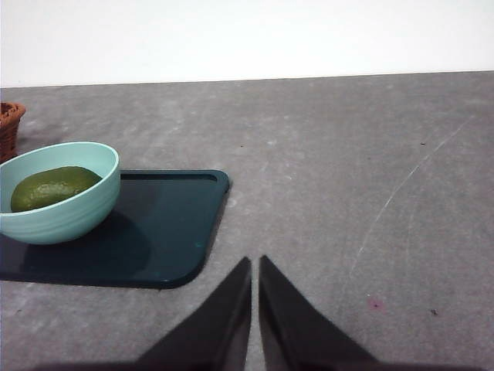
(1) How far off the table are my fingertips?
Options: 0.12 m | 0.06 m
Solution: 0.12 m
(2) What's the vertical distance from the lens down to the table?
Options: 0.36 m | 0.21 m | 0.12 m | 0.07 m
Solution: 0.21 m
